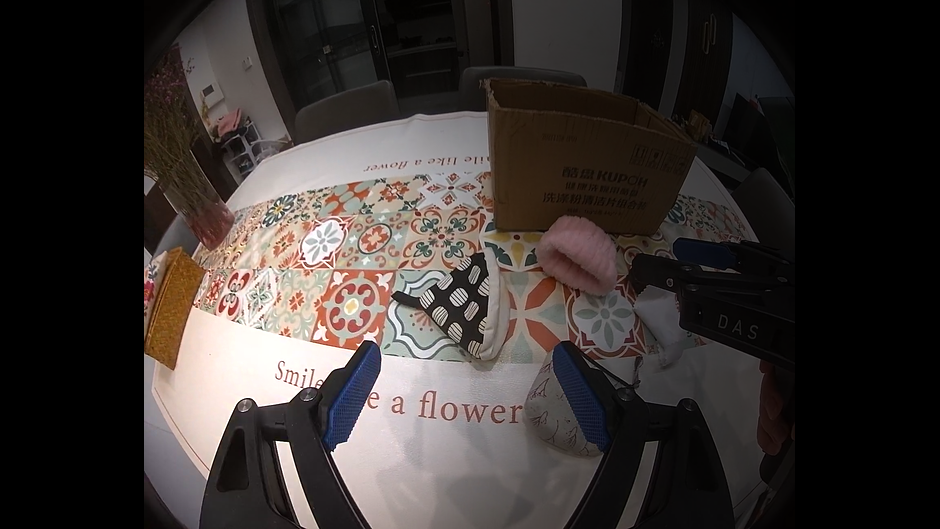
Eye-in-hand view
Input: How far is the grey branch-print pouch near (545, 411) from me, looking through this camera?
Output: 0.165 m
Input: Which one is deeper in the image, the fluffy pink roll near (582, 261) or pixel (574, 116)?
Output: the fluffy pink roll near (582, 261)
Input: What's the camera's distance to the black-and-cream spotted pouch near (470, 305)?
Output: 0.209 m
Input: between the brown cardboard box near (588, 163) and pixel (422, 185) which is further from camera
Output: pixel (422, 185)
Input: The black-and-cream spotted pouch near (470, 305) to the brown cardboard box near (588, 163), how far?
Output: 0.175 m
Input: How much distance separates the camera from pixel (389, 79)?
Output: 1.114 m
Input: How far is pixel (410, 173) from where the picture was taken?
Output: 0.390 m
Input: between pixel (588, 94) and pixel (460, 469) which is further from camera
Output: pixel (588, 94)
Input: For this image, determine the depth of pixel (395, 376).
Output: 0.215 m
